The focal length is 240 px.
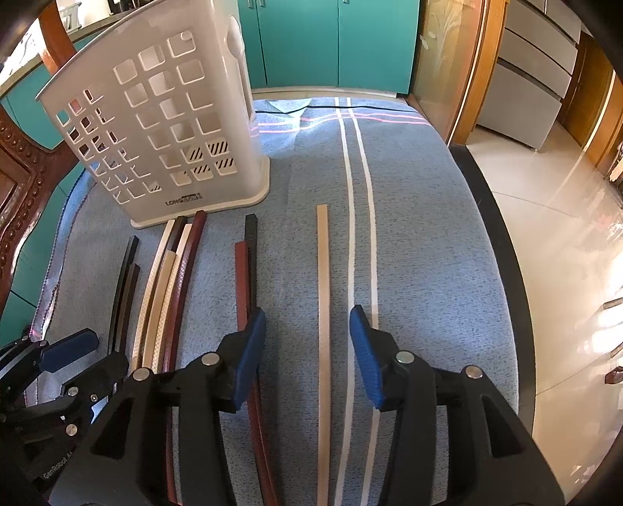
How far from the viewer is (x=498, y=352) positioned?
0.09 metres

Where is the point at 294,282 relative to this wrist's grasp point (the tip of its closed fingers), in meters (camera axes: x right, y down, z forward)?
(-0.009, -0.020, 0.008)

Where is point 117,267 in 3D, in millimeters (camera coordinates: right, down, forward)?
(-160, 11, 154)

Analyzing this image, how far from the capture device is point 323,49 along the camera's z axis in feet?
3.18

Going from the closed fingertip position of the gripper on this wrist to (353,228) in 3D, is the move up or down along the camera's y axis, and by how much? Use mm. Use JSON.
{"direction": "up", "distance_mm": 53}

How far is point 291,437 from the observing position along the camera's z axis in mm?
92

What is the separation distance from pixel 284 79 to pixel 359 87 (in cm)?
45.4

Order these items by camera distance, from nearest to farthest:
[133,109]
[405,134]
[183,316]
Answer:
[133,109] < [183,316] < [405,134]

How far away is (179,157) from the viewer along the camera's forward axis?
12.7 cm

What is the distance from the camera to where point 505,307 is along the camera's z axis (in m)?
0.10

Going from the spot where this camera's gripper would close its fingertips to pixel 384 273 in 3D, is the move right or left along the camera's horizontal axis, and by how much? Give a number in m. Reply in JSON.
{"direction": "right", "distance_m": 0.043}

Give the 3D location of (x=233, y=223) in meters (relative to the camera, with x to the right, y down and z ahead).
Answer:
(-0.053, -0.022, 0.163)

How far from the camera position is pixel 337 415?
0.318ft

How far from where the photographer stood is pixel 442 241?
13.9 centimetres

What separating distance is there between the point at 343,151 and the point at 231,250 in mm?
122

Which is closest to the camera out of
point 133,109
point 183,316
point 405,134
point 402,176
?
point 133,109

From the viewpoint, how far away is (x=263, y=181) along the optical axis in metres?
0.17

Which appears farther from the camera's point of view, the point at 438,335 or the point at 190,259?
the point at 190,259

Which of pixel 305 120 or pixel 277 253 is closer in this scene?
pixel 277 253

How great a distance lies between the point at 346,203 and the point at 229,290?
97 mm

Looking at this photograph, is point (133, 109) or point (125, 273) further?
point (125, 273)

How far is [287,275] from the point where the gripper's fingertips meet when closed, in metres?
0.03

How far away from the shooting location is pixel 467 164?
0.88 m

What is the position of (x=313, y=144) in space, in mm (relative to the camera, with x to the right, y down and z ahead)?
(4, -97, 196)

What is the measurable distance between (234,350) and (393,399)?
59mm

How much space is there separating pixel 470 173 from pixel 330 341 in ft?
3.61

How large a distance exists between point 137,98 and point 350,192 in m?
0.15
